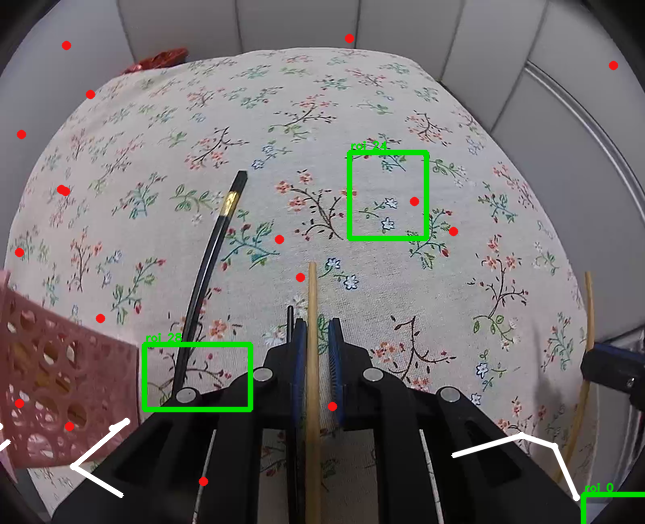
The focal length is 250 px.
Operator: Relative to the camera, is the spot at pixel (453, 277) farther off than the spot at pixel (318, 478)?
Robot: yes
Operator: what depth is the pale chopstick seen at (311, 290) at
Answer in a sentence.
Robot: Seen from the camera, the pale chopstick seen at (311, 290) lies at a depth of 13.5 centimeters.
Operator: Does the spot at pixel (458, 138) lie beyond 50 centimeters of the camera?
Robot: no
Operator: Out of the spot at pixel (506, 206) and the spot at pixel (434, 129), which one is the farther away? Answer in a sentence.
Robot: Looking at the spot at pixel (506, 206) and the spot at pixel (434, 129), the one further back is the spot at pixel (434, 129).
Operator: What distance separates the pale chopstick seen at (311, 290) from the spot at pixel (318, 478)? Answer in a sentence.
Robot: distance from the pale chopstick seen at (311, 290) to the spot at pixel (318, 478) is roughly 10.3 centimeters
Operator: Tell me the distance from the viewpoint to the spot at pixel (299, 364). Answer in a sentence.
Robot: The spot at pixel (299, 364) appears at a camera distance of 8.6 centimeters.
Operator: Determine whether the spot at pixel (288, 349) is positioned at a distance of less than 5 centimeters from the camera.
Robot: no
